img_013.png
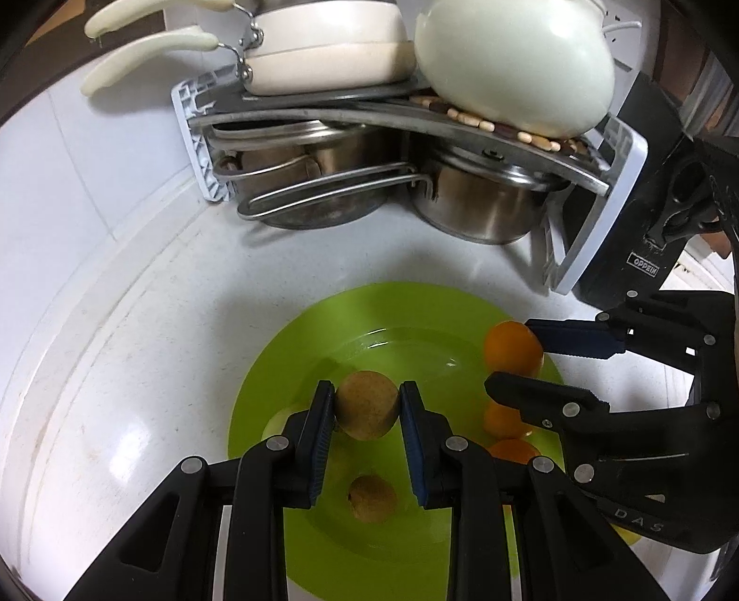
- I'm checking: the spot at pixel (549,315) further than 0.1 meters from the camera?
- Yes.
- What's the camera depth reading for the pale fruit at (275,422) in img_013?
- The depth is 0.128 meters.
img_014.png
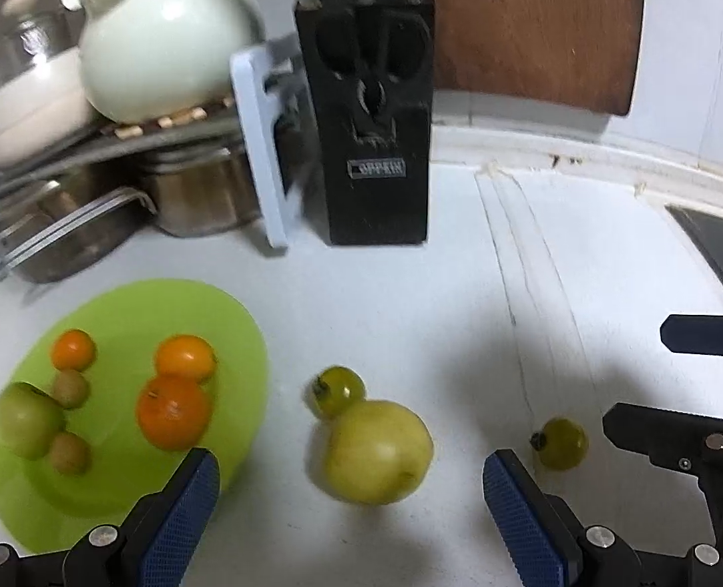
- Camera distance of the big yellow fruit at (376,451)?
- Somewhere near 0.159 meters.
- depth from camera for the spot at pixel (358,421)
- Roughly 0.168 meters.
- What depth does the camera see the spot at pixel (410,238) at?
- The camera is 0.334 meters from the spot at pixel (410,238).
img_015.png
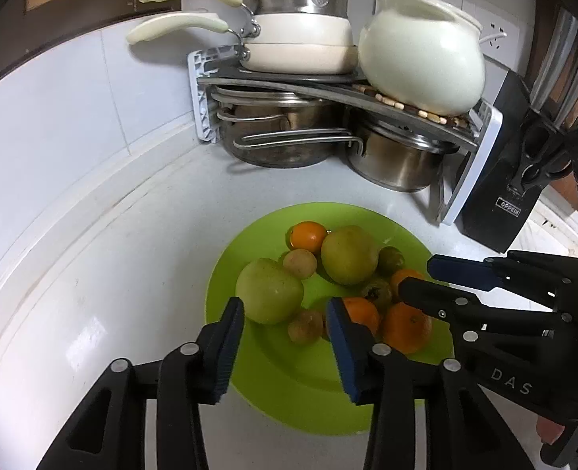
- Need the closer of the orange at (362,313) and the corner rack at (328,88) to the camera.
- The orange, by the look of it.
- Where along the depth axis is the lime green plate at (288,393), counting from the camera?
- 0.142 meters.
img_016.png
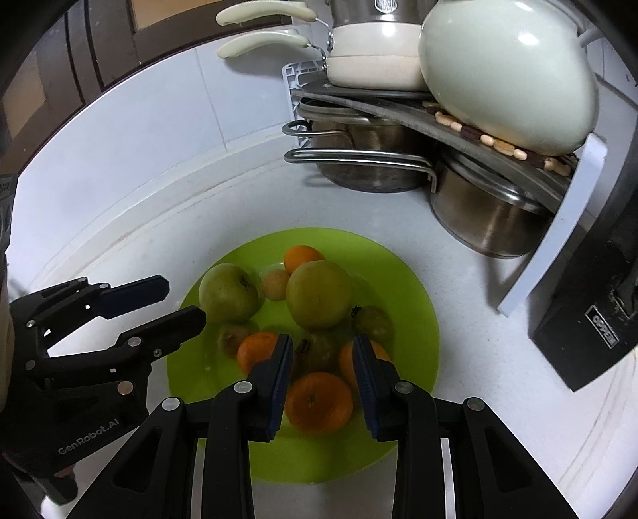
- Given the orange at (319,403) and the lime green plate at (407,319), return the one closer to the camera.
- The orange sits closer.
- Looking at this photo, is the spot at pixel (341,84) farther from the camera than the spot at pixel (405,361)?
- Yes.
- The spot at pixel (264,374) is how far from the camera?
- About 0.089 meters from the camera.
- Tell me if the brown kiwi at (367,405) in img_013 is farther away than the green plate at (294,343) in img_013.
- No.
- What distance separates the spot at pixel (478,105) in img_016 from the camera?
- The depth is 0.106 meters.
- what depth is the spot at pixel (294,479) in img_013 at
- Close to 0.065 meters.
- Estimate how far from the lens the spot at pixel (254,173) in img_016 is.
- Around 0.382 meters.
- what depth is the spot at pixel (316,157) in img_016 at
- The depth is 0.245 meters.
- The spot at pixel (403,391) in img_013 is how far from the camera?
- About 0.112 meters from the camera.
